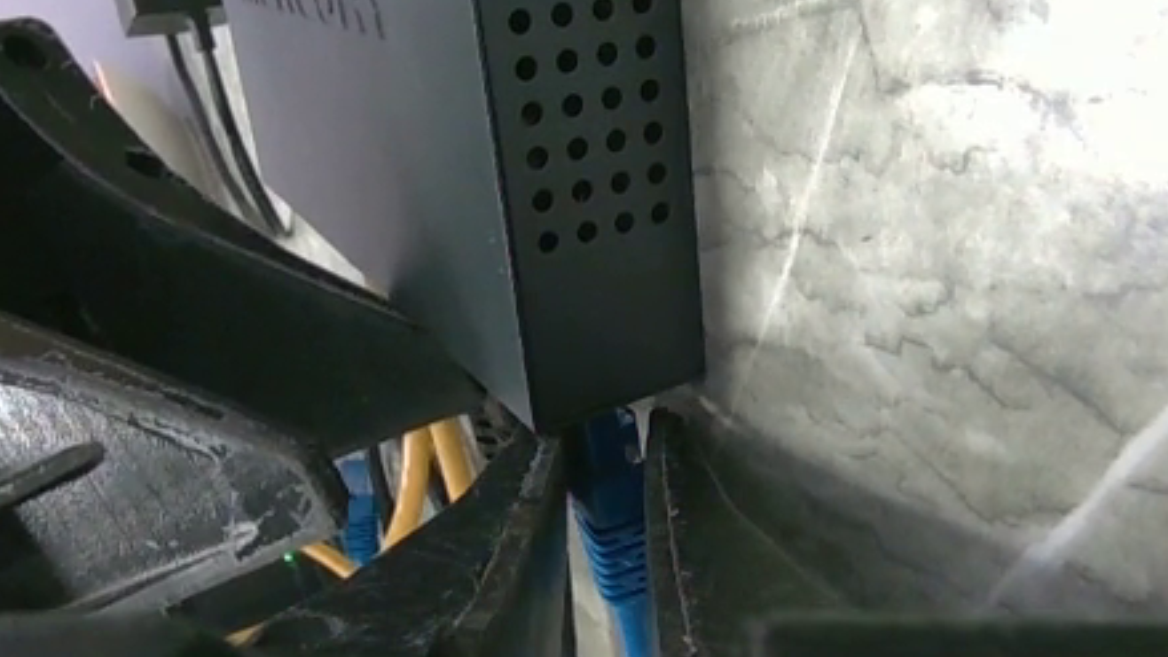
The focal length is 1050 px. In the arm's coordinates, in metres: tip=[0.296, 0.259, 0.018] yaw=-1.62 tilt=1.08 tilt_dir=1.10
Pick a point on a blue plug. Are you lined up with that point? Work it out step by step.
Blue plug: at (613, 485)
Spot straight below the gripper: (608, 435)
Gap right in the image ≈ 0.006 m
Gap up in the image ≈ -0.004 m
Image right, in the arm's axes = (cos(yaw), sin(yaw)) = (cos(-1.62), sin(-1.62)) = (-0.049, -0.999)
Image up, in the arm's axes = (-sin(yaw), cos(yaw)) = (0.999, -0.049)
Move = gap right × image right + gap up × image up = 0.006 × (-0.049, -0.999) + (-0.004) × (0.999, -0.049) = (-0.004, -0.006) m
Target = tip + move = (0.296, 0.259) + (-0.004, -0.006) = (0.292, 0.253) m
Length of the move = √((-0.004)² + (-0.006)²) = 0.007 m
Lined up (within 0.02 m)? 0.007 < 0.02, so yes
